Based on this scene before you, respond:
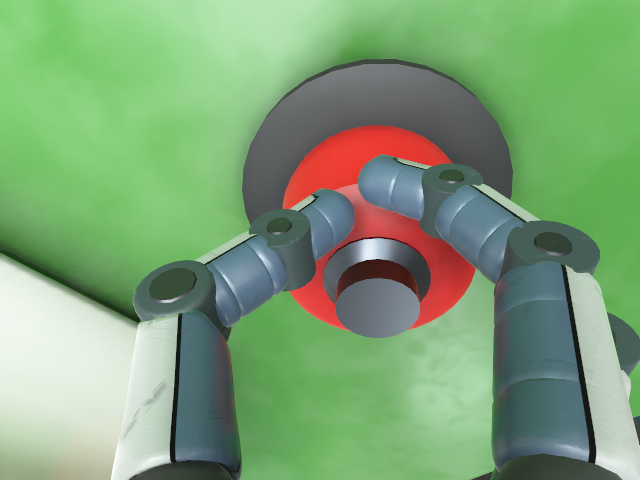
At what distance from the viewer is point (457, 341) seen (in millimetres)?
233

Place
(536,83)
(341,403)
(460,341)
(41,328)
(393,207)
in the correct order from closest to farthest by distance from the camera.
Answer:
(393,207), (536,83), (41,328), (460,341), (341,403)

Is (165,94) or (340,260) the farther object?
(165,94)

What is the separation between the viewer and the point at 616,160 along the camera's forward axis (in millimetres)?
162

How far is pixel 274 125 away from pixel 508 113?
0.300ft

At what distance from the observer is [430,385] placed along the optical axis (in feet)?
0.850

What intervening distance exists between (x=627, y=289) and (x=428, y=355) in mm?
108

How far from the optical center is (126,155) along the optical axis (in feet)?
0.588

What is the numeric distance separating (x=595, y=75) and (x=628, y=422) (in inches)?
5.58

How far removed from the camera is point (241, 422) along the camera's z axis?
0.306m

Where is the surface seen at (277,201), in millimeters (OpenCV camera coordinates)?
(-19, -17, 174)

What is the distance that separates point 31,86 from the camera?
0.164 meters

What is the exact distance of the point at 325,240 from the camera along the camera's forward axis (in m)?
0.102

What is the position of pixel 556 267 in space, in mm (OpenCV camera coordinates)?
(39, 5, 65)

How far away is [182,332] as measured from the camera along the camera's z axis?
74 millimetres

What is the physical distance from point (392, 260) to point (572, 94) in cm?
9.8

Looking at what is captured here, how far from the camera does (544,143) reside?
160 millimetres

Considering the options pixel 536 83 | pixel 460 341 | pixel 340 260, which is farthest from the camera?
pixel 460 341

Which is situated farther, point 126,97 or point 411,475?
point 411,475

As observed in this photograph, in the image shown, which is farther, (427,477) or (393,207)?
(427,477)

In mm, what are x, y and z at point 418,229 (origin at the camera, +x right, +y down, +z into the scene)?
(30, -3, 121)

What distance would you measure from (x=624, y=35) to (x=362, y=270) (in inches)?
4.83

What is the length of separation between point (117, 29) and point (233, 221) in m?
0.091
